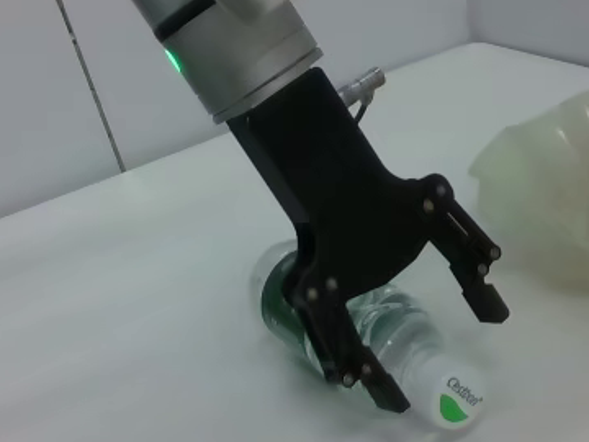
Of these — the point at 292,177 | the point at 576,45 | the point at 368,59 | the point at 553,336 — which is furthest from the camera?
the point at 368,59

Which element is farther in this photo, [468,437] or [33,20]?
[33,20]

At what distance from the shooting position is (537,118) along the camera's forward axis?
0.665m

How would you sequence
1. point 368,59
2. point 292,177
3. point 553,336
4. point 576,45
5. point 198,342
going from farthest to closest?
point 368,59
point 576,45
point 198,342
point 553,336
point 292,177

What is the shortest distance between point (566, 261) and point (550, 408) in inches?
4.38

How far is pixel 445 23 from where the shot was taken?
3.501 ft

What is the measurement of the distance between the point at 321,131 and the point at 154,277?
34.7cm

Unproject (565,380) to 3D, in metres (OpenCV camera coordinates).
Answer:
(0.135, 0.080, 0.494)

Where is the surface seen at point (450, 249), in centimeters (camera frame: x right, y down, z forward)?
(7.5, 1.4, 47.2)

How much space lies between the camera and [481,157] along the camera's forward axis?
24.90 inches

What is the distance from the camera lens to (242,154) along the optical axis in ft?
3.075

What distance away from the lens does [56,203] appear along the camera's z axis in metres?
0.950

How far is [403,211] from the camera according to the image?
17.35 inches

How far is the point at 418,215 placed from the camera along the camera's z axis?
1.458 ft

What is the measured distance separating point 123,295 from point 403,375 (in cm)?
30.7

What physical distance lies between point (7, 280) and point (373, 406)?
40.0 cm

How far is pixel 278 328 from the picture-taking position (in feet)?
1.817

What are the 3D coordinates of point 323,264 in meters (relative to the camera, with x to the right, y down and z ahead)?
(0.012, 0.019, 0.430)

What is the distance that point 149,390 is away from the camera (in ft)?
1.950

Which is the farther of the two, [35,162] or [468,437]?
[35,162]

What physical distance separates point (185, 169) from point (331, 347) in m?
0.536

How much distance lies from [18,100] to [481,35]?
485mm

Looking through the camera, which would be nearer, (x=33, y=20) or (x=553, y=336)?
(x=553, y=336)
